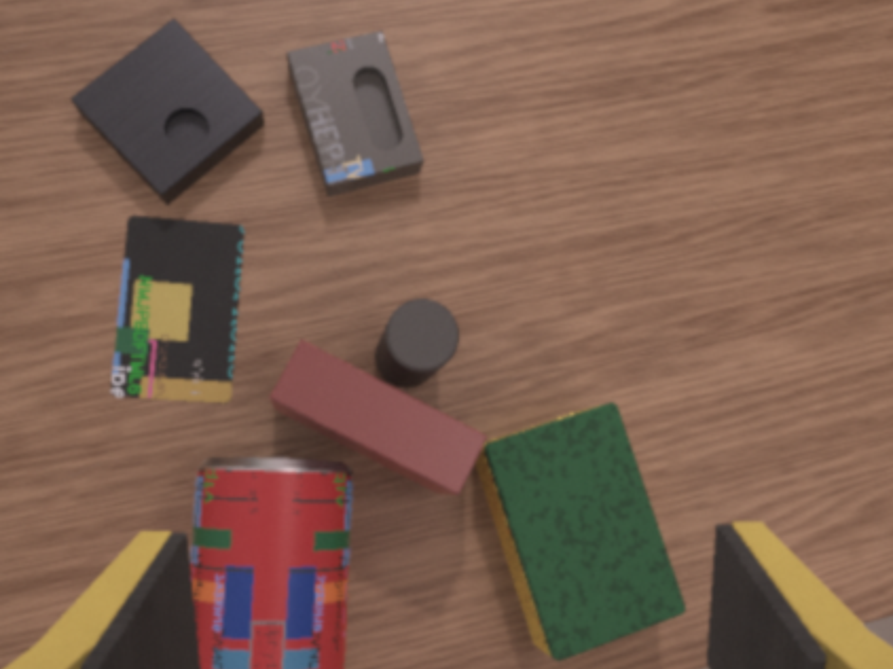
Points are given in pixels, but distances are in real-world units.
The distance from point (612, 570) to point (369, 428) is 13cm.
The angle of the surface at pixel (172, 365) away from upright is 90°.
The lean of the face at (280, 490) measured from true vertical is 84°.
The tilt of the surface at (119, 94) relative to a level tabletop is 0°.
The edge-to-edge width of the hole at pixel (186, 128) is 2cm.
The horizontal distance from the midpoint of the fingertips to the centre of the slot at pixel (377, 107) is 19cm.
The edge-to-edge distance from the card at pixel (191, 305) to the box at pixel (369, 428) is 2cm.
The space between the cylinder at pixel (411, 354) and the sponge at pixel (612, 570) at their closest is 4cm.
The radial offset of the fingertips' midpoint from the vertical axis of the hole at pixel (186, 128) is 19cm.
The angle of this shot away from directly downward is 13°.
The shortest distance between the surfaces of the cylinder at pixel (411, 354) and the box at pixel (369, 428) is 1cm.
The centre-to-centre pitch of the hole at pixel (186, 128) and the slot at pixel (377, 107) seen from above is 9cm.
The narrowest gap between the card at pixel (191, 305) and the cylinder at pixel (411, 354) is 7cm.
